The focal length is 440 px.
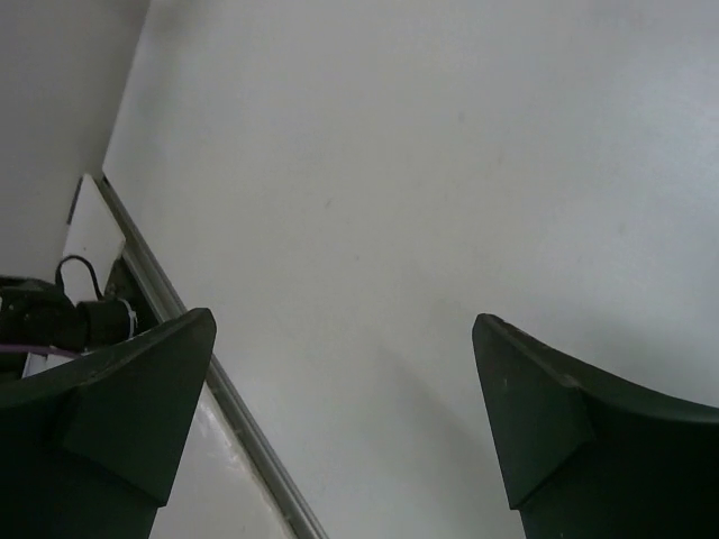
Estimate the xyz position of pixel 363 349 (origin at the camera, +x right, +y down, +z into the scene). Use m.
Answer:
(0.003, 0.053, 0.316)

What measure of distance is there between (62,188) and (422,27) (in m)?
0.630

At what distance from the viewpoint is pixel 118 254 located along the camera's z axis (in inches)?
23.06

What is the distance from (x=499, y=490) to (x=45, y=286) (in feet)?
1.589

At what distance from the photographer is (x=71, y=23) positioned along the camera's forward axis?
557 mm

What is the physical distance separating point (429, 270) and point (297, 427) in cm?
17.6

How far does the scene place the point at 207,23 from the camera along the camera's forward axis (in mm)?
481

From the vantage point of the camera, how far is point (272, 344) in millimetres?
384

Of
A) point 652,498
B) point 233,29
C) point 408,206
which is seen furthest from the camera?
point 233,29

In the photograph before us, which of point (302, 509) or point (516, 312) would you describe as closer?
point (516, 312)

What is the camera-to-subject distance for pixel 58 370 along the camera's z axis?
0.093 metres

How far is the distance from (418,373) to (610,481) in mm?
217

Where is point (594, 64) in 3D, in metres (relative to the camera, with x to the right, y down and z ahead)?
(0.120, -0.109, 0.223)

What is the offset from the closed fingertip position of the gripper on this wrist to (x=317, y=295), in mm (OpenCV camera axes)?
(-27, -1, 199)

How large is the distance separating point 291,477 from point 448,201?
0.833 feet

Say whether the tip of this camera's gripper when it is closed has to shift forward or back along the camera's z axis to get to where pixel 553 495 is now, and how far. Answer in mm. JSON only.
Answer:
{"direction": "back", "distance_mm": 60}

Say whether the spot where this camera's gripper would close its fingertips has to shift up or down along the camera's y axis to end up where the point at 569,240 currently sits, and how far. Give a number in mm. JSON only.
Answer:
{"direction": "up", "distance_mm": 35}

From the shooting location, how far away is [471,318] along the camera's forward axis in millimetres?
261

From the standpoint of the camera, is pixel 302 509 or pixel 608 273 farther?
pixel 302 509

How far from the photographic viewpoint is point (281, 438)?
370 millimetres

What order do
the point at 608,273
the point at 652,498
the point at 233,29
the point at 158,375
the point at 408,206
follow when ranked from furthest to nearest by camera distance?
1. the point at 233,29
2. the point at 408,206
3. the point at 608,273
4. the point at 158,375
5. the point at 652,498

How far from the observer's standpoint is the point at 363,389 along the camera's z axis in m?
0.314

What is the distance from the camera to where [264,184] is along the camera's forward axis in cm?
40.0

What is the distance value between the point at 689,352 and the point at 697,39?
14.0 cm

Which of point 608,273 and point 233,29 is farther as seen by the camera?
point 233,29

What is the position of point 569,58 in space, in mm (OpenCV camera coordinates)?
(111, -116, 231)

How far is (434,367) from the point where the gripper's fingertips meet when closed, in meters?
0.144
